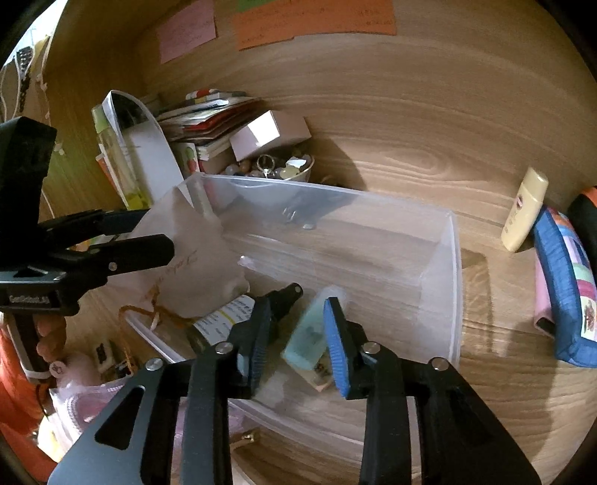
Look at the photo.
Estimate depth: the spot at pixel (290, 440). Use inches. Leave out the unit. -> 4.4
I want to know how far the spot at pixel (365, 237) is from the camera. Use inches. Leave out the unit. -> 7.4
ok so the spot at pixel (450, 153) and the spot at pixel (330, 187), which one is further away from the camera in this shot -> spot at pixel (450, 153)
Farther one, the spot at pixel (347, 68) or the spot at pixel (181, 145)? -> spot at pixel (181, 145)
